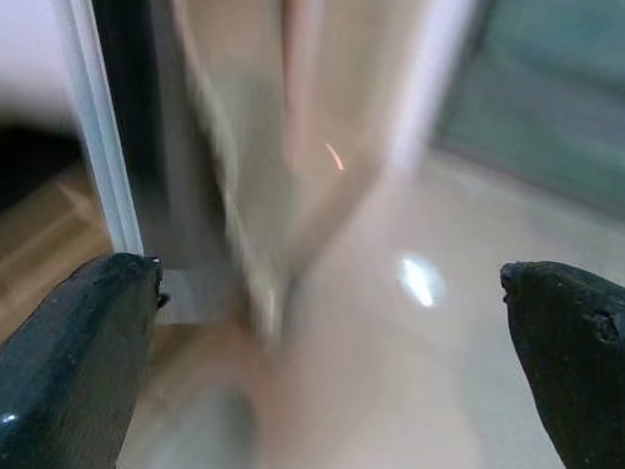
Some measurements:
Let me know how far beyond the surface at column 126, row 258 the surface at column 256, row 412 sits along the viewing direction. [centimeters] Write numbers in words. seventy-six centimetres
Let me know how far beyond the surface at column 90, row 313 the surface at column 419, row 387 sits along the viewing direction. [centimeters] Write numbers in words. eighty-three centimetres
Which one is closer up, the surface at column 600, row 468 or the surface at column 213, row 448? the surface at column 600, row 468
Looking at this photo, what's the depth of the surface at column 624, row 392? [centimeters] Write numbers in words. seven centimetres
